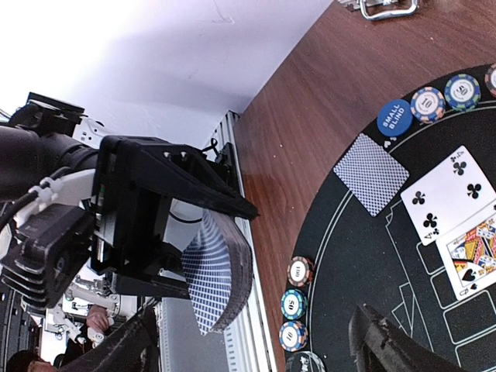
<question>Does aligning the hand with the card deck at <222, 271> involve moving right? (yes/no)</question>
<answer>No</answer>
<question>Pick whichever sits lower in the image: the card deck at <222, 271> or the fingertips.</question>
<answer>The fingertips</answer>
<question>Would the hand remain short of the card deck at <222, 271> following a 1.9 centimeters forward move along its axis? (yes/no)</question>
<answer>Yes</answer>
